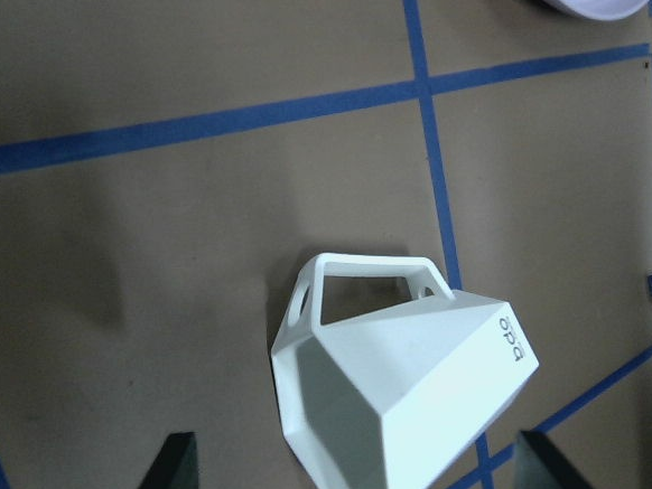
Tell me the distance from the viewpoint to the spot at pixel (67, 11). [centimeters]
19.0 cm.
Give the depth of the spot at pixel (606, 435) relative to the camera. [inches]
Somewhere near 15.8 in.
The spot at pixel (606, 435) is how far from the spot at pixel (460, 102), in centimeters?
roughly 28.9 cm
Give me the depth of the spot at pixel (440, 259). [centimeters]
That's 29.8 cm.
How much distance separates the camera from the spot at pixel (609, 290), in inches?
The spot at pixel (609, 290) sits about 15.4 in away.
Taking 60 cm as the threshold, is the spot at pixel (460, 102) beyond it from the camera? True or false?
False
